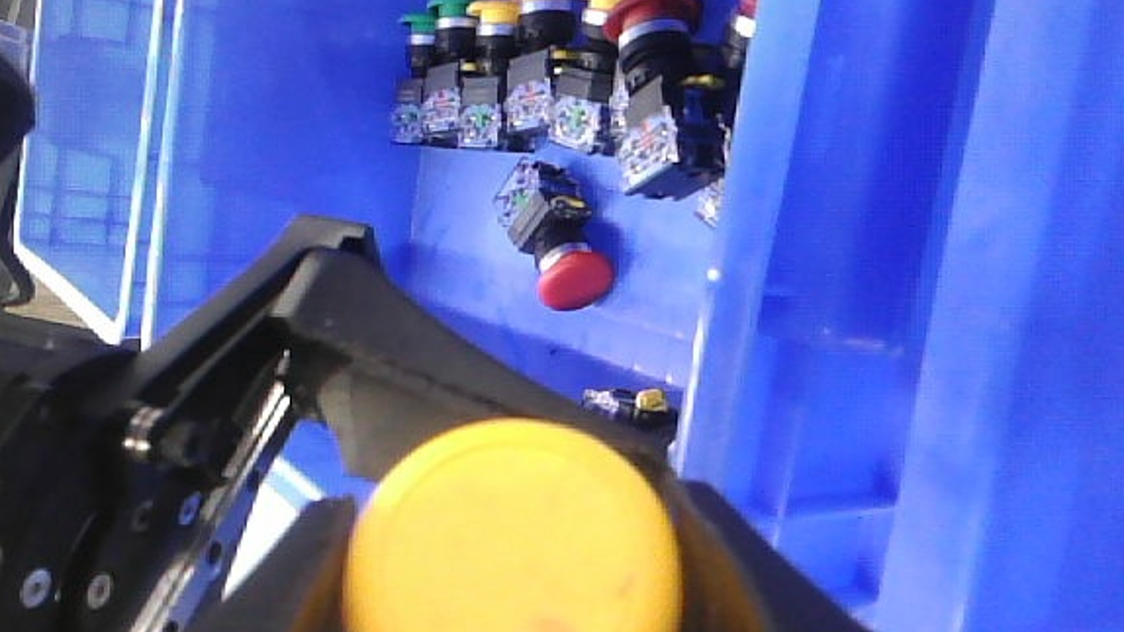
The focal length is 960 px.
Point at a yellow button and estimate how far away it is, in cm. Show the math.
Location: (512, 574)
Endpoints: (345, 590), (680, 590)
Apparent size = 680 - 345 = 335 px
True size: about 3.5 cm
Distance = focal length * true size / apparent size = 960 * 3.5 / 335 = 10.0 cm
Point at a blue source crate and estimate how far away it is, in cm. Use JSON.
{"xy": [886, 341], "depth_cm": 21.7}
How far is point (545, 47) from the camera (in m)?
0.49
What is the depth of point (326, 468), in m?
0.37
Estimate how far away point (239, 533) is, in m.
0.18
